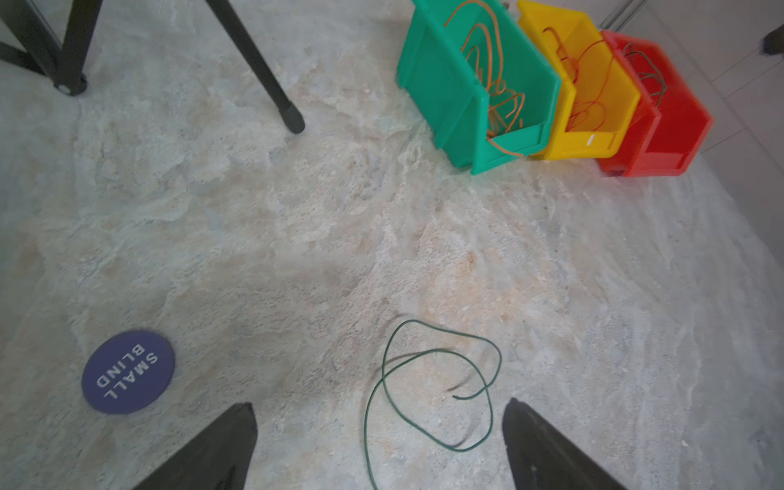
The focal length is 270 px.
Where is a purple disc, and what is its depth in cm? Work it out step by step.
Pixel: (127, 370)
Opposite edges: (103, 343), (153, 400)
Size in pixels = √((153 - 103)² + (400 - 343)²) = 76 px
Real size ≈ 4.8 cm
Depth = focal length · real size / size in pixels = 270 · 4.8 / 76 = 17.1 cm
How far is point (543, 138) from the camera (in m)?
0.314
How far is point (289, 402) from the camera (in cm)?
19.2
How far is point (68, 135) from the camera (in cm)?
21.5
